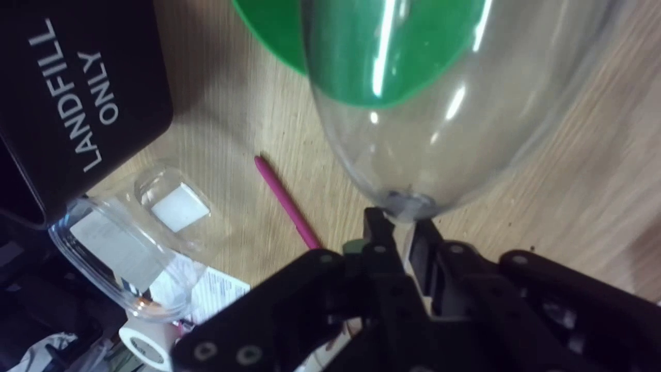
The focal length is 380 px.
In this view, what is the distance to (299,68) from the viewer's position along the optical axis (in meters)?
0.248

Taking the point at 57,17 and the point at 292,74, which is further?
the point at 292,74

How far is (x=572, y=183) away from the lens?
29.2 cm

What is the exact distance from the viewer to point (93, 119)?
29.5cm

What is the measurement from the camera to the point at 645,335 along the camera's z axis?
0.090 m

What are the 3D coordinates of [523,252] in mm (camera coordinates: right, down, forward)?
(62, 21, 122)

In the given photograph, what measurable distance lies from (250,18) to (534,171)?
0.781 ft

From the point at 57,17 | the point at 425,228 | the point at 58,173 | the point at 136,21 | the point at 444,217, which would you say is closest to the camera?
the point at 425,228

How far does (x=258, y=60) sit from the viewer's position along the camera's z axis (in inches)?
13.35

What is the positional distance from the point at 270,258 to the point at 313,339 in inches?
15.82

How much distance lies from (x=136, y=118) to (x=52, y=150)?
8.6cm

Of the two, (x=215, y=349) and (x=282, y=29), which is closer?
(x=215, y=349)

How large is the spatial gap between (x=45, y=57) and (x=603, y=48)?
0.352 metres

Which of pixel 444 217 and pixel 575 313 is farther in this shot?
pixel 444 217

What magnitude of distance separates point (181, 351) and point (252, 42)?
30.0 centimetres

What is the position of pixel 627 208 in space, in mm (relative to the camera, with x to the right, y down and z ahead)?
(225, 16, 288)

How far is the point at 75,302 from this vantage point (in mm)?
1977

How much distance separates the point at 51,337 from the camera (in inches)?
79.35

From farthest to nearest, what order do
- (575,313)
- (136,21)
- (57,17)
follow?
1. (136,21)
2. (57,17)
3. (575,313)

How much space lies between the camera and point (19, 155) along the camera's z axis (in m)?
0.244

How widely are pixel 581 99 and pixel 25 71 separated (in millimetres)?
358

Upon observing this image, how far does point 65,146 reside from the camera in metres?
0.277

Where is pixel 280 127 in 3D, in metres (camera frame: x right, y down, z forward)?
(-0.050, -0.060, 0.374)
